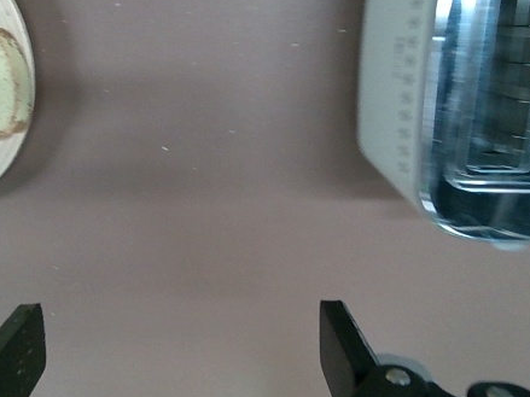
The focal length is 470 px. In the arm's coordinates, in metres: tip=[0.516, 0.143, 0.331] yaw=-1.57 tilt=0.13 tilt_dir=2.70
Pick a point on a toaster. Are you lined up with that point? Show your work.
Toaster: at (482, 54)
Going straight down, the gripper lands at: (217, 123)
Error right in the image: about 0.174 m
Error up in the image: about 0.078 m
Image right, in the arm's axes = (cos(yaw), sin(yaw)) = (cos(-1.57), sin(-1.57)) = (0.001, -1.000)
Image up, in the arm's axes = (-sin(yaw), cos(yaw)) = (1.000, 0.001)
Move = error right * image right + error up * image up = 0.174 * (0.001, -1.000) + 0.078 * (1.000, 0.001) = (0.078, -0.174) m
Target = tip + move = (0.516, 0.143) + (0.078, -0.174) = (0.594, -0.031) m
Length of the move = sqrt(0.078^2 + (-0.174)^2) = 0.191 m
Lined up (within 0.02 m)? 0.191 >= 0.02, so no
